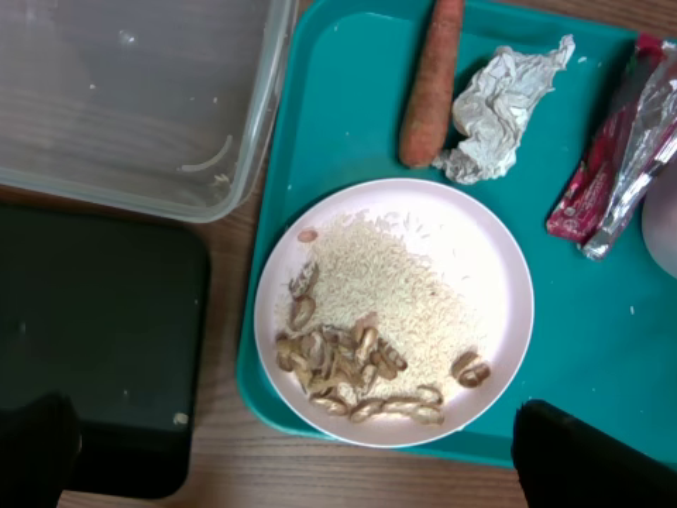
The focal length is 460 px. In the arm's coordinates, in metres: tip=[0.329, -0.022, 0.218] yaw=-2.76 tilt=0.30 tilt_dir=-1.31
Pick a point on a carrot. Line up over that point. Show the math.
Carrot: pixel (426, 120)
Spot straight below the gripper: (283, 256)
Error right in the picture: about 0.085 m
Error up in the picture: about 0.086 m
Picture right, in the arm's axes = (cos(yaw), sin(yaw)) = (cos(-2.76), sin(-2.76)) = (-0.928, -0.372)
Picture up, in the arm's axes = (-sin(yaw), cos(yaw)) = (0.372, -0.928)
Move = error right * picture right + error up * picture up = 0.085 * (-0.928, -0.372) + 0.086 * (0.372, -0.928) = (-0.047, -0.111) m
Goal = tip + move = (0.329, -0.022) + (-0.047, -0.111) = (0.282, -0.133) m
Length of the move = sqrt((-0.047)^2 + (-0.111)^2) = 0.121 m
Lined up before moving (within 0.02 m)? 0.121 >= 0.02, so no
